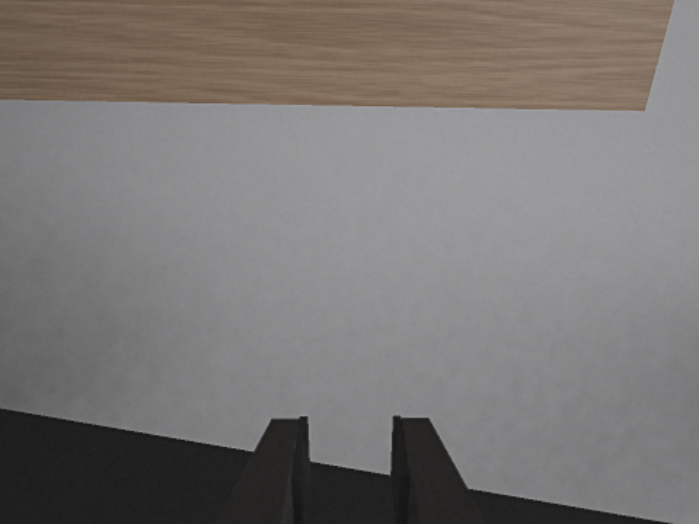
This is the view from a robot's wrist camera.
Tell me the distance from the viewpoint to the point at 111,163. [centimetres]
approx. 21.0 cm

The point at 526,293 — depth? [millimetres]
approx. 245 mm

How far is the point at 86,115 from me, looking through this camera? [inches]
approx. 7.9 in

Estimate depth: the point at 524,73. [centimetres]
approx. 19.9 cm

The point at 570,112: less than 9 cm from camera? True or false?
false

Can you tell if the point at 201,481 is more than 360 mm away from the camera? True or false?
true

